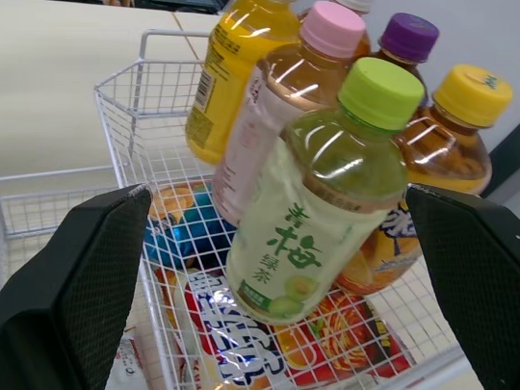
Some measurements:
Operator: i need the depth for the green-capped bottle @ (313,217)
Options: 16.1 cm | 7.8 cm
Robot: 16.1 cm
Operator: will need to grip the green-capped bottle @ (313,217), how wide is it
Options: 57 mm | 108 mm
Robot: 57 mm
